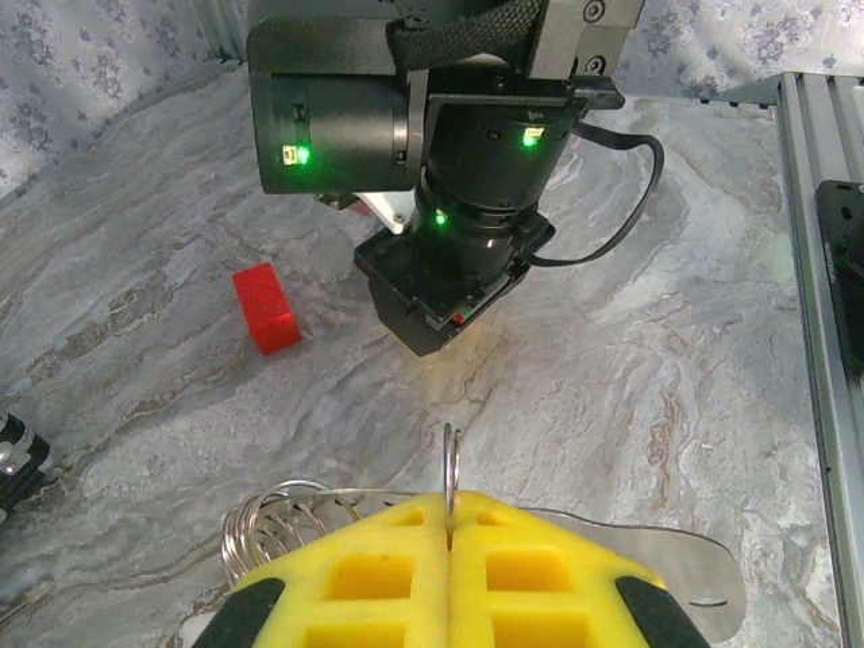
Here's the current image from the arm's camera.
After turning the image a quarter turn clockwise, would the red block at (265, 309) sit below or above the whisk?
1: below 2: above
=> 2
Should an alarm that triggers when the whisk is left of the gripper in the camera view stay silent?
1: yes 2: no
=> 1
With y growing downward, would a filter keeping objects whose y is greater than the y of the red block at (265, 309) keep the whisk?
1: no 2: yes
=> 2
